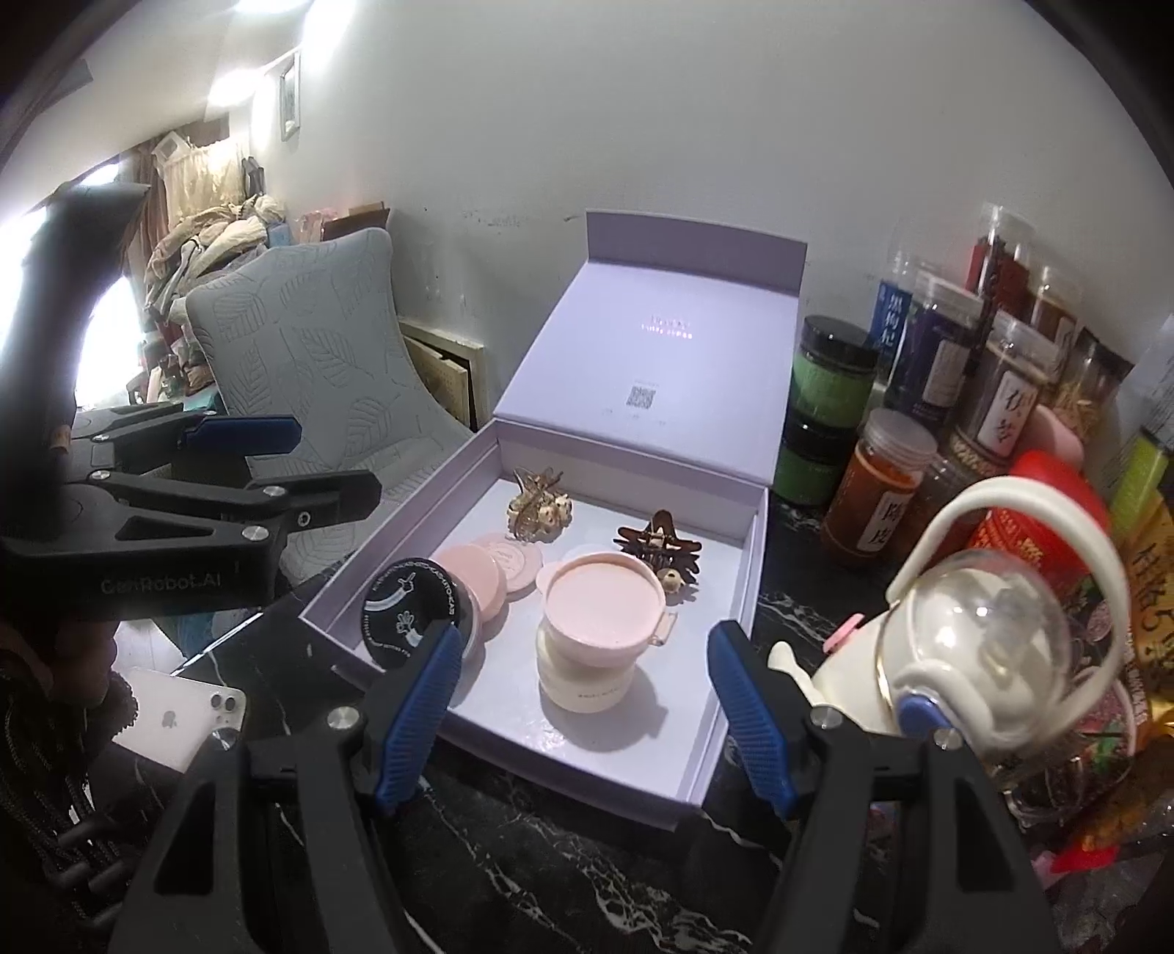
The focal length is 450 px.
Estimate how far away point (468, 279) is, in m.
0.782
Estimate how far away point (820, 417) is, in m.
0.322
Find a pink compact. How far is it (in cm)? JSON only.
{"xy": [601, 601], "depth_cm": 21.0}
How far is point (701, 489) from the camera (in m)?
0.323
